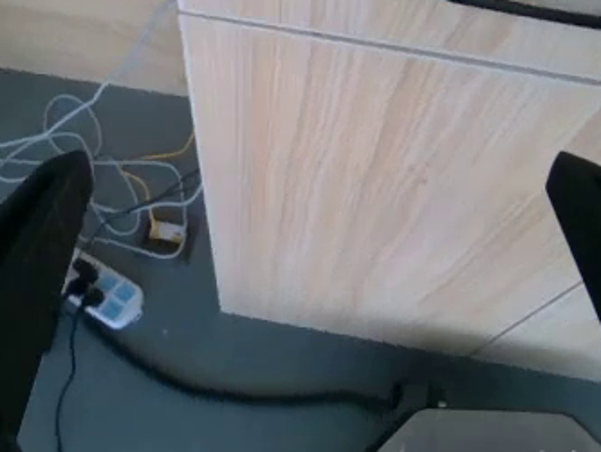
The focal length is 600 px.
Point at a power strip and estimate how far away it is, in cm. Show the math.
Location: (105, 291)
Edges: (89, 314), (116, 272)
Size in the image = sqrt((116 - 89)**2 + (314 - 272)**2) = 50 px
True size ~ 8.2 cm
Distance from the camera = focal length * true size / size in the image = 600 * 8.2 / 50 = 98.4 cm
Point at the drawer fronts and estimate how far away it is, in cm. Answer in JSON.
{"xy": [428, 167], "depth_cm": 52.1}
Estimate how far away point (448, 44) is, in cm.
39.1
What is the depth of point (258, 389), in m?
0.993
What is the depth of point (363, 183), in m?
0.563
